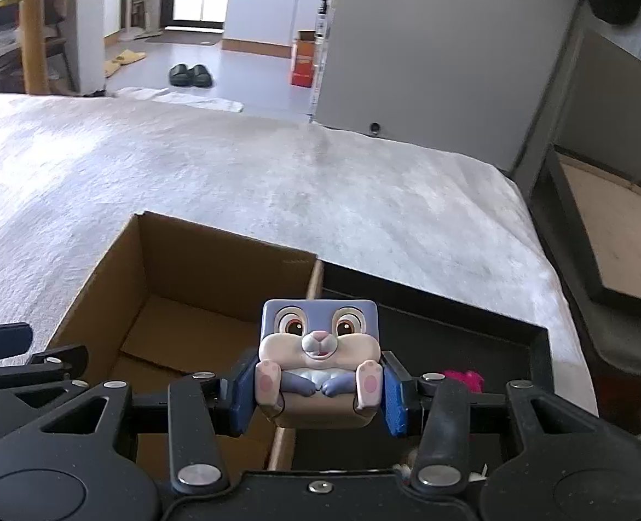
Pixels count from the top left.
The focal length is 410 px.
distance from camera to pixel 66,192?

Its depth is about 465 mm.

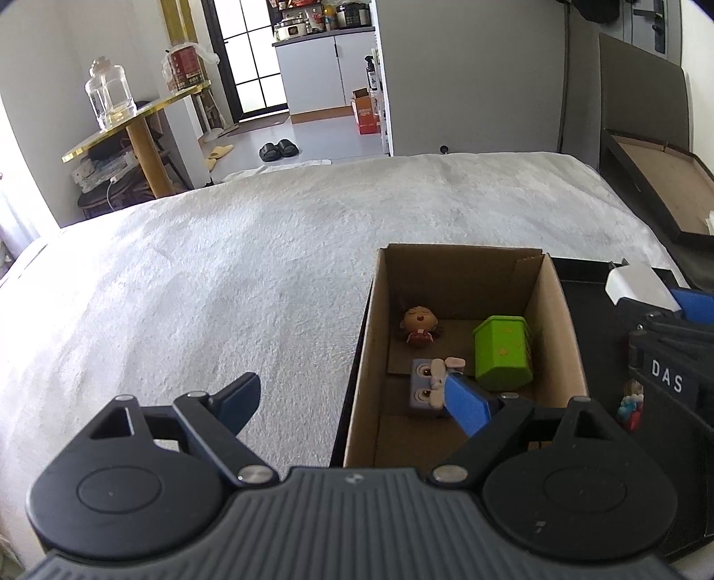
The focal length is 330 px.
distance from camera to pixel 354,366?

Its depth is about 312 mm.

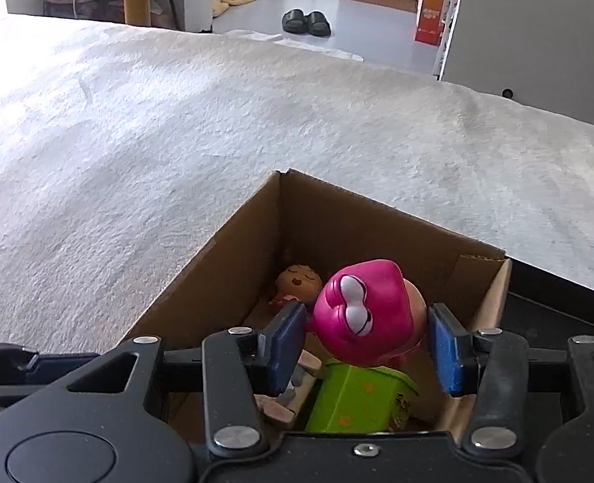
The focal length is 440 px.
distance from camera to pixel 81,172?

Its depth is about 422 mm.

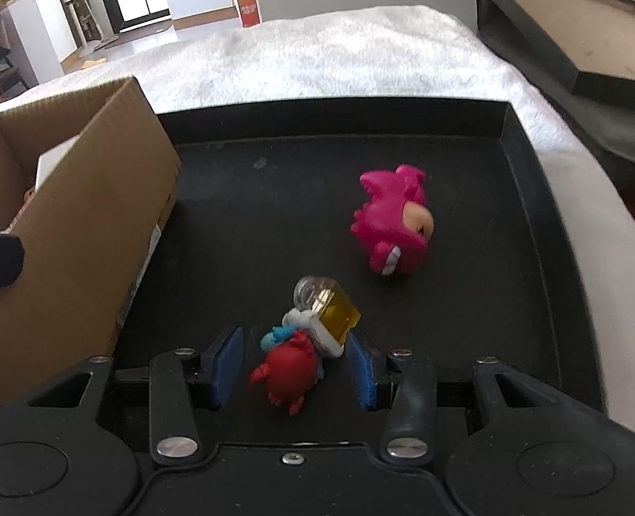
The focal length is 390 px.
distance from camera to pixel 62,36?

Its depth is about 2089 mm.

